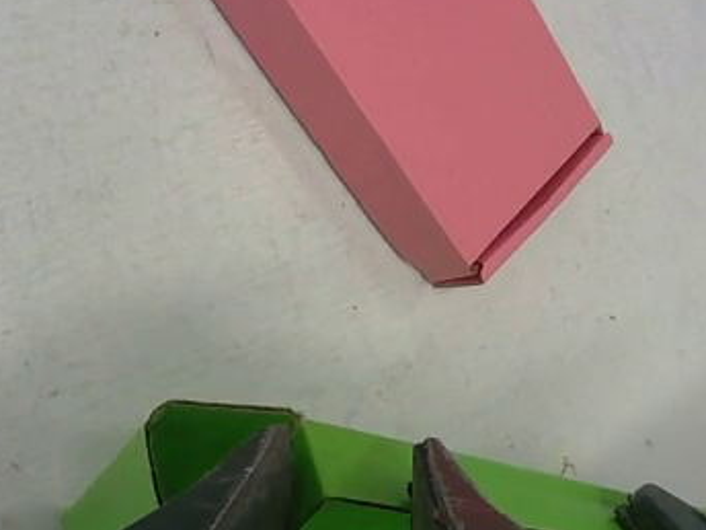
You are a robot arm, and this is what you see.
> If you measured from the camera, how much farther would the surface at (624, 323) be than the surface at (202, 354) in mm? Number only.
89
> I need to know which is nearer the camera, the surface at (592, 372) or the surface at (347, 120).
surface at (347, 120)
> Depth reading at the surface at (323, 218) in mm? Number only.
250
